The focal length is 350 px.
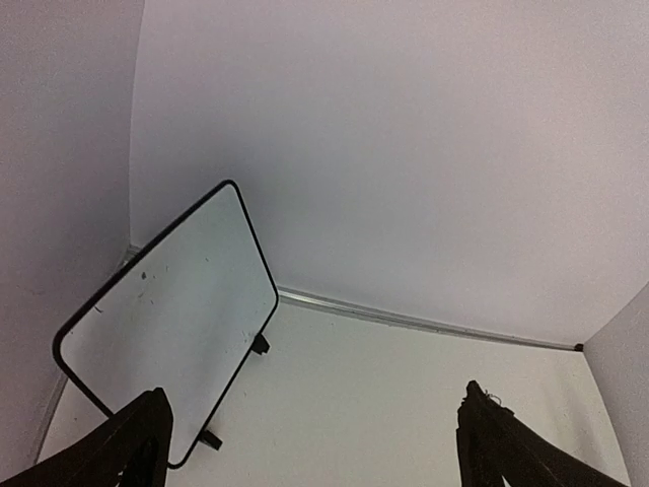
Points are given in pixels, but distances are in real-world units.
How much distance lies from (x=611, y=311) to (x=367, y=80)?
0.854 meters

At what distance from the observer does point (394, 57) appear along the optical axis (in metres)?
0.369

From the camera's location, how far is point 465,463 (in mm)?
84

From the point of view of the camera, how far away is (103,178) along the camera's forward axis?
417 mm

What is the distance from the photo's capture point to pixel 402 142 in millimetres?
439

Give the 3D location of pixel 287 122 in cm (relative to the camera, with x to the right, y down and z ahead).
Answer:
(-3.6, -14.9, 43.0)

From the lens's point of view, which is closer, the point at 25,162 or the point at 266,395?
the point at 25,162

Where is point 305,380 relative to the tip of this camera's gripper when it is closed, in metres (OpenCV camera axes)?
(-0.015, 0.157, 0.380)

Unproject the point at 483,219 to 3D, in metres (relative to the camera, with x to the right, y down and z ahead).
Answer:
(0.267, -0.028, 0.507)

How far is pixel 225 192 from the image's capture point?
1.355 feet

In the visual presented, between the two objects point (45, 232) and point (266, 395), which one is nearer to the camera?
point (45, 232)

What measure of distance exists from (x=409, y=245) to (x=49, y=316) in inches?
21.06

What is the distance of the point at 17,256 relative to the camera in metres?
0.255

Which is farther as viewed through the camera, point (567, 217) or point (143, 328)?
point (567, 217)

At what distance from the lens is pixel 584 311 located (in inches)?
25.73

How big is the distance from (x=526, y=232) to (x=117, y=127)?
0.661 m

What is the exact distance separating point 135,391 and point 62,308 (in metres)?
0.200

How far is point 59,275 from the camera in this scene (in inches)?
13.87

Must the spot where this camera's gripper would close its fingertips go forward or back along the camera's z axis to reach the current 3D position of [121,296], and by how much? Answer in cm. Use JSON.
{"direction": "forward", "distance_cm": 17.1}

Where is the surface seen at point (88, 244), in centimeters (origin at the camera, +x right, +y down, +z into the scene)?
(-32.3, 1.0, 42.0)

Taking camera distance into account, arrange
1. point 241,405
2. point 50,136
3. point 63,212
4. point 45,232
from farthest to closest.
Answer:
point 241,405 → point 63,212 → point 45,232 → point 50,136

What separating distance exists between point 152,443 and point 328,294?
21.53 inches

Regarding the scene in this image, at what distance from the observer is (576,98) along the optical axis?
36.7 centimetres

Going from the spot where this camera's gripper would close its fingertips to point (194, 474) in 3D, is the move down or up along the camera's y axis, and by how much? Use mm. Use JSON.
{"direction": "down", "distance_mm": 227}

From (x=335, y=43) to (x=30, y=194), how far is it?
0.372 meters

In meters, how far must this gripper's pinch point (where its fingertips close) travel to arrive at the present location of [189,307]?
0.290

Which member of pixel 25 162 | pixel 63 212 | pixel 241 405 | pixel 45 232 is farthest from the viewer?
pixel 241 405
